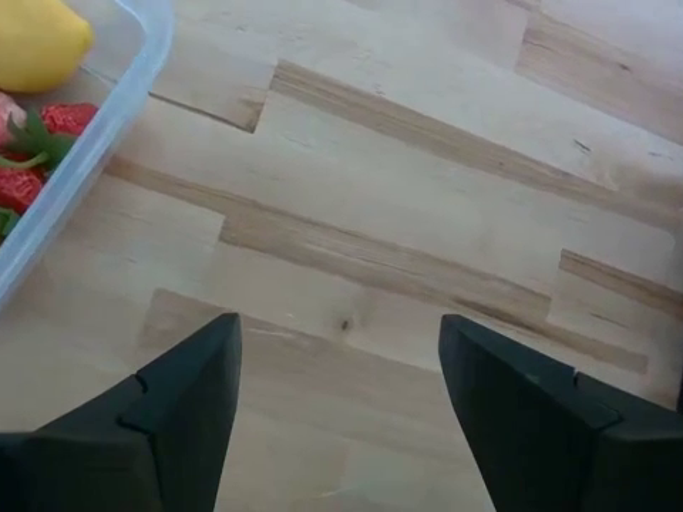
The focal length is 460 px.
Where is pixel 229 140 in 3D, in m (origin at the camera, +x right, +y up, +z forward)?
(-0.056, 0.058, 0.230)

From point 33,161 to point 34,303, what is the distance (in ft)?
0.218

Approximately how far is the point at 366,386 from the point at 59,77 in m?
0.201

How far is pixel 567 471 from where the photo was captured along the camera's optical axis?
0.222 ft

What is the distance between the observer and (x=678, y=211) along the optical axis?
0.966ft

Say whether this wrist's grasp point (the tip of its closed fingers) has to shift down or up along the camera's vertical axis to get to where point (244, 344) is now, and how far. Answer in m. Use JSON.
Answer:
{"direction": "down", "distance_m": 0.025}

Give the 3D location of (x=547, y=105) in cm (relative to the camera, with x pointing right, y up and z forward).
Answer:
(11.9, 8.7, 27.7)

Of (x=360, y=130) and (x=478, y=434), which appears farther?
(x=360, y=130)

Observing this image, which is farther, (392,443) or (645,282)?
(645,282)

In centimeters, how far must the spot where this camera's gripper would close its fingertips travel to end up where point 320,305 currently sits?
12.7

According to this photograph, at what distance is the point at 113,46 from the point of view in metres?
0.218

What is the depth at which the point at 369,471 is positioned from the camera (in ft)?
0.772

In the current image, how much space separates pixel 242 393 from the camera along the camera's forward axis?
0.222 meters

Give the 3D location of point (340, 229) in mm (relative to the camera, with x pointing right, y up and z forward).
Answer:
(-1, 14, 241)

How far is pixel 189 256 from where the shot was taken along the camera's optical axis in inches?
8.69

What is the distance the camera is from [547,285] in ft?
0.881

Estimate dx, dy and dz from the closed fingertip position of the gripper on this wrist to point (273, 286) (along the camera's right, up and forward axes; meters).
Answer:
(-0.037, 0.003, 0.120)

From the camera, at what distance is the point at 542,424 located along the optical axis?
0.073 meters

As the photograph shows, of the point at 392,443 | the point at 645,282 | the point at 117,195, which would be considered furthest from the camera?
the point at 645,282

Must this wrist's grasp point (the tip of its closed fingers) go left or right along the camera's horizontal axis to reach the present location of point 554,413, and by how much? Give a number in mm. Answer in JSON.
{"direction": "right", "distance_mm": 28}

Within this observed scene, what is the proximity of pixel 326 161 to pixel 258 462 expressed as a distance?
15.4 cm

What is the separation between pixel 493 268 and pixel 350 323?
86 mm

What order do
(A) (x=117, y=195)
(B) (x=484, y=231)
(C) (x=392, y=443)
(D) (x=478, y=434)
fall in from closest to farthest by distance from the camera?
(D) (x=478, y=434) < (A) (x=117, y=195) < (C) (x=392, y=443) < (B) (x=484, y=231)

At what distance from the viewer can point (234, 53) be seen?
23.3 centimetres

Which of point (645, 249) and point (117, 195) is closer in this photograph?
point (117, 195)
